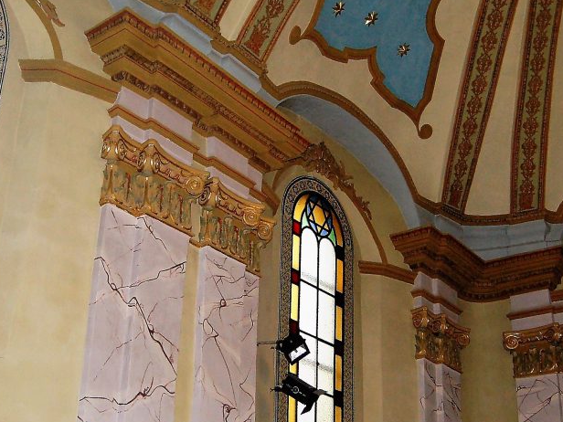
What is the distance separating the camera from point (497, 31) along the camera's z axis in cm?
1142

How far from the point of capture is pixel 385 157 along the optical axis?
1142cm

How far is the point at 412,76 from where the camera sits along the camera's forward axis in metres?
11.3

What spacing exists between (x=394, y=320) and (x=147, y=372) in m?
4.42

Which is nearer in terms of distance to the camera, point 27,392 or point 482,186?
point 27,392

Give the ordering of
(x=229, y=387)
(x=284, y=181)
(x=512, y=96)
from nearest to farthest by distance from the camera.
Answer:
(x=229, y=387) → (x=284, y=181) → (x=512, y=96)

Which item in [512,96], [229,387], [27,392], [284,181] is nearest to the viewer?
[27,392]

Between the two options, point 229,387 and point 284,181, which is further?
point 284,181

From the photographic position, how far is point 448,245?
11582mm

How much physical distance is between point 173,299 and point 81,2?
8.83 ft

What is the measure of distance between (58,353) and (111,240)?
1.00 m

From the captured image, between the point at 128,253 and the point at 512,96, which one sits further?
the point at 512,96

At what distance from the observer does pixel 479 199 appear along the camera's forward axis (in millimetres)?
12347

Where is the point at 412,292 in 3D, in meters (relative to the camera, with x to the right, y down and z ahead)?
(1.55, 0.97, 11.35)

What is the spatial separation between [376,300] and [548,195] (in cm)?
301

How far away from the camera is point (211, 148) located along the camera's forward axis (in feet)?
28.3

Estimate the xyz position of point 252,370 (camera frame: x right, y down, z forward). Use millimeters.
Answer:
(-246, 1362, 8161)

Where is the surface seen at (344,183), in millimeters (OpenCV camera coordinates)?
(716, -318, 11001)

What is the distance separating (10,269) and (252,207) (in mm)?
2450

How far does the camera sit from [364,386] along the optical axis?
1042cm

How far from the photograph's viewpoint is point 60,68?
7.74 meters

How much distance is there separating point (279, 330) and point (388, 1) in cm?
384

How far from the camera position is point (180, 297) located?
25.2 ft
